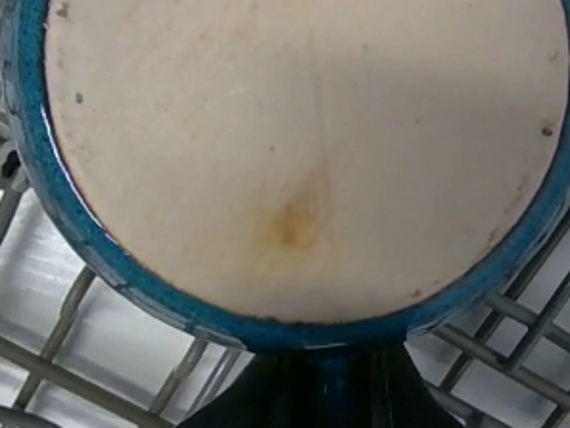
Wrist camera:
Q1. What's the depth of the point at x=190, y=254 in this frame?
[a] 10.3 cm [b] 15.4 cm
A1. a

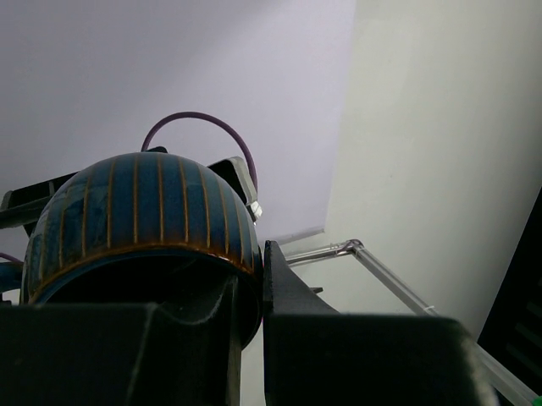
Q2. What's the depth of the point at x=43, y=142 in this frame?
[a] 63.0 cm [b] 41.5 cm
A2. a

